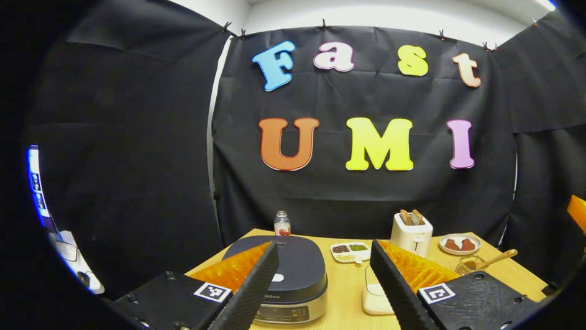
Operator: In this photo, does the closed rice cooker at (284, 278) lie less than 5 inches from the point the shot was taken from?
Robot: Nope.
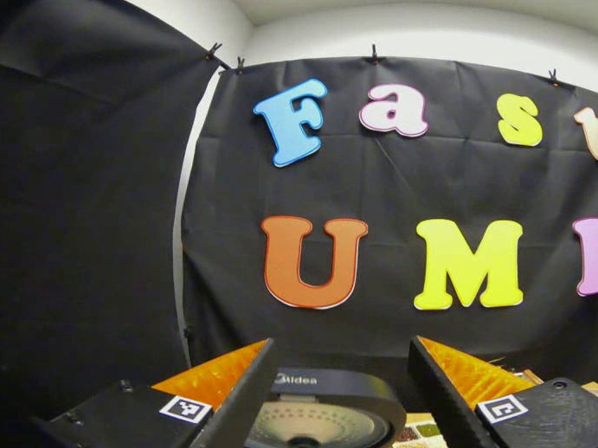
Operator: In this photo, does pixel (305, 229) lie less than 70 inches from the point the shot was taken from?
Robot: Yep.
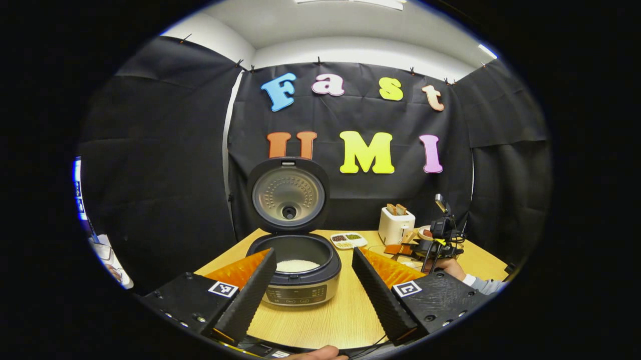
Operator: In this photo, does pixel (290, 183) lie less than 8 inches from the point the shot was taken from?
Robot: Nope.
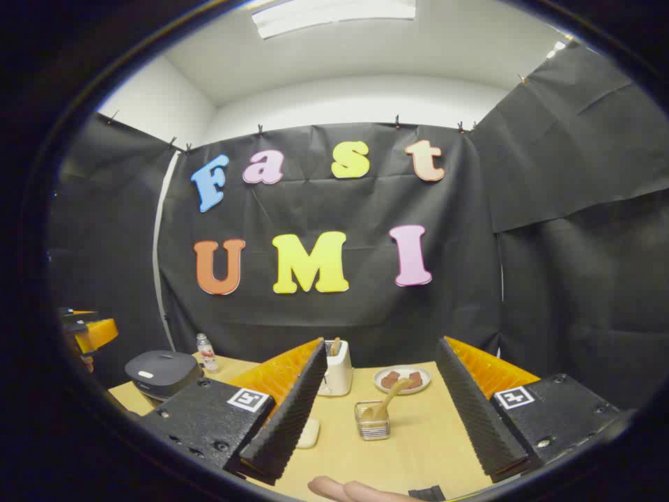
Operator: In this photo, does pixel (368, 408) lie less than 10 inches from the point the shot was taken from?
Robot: Nope.
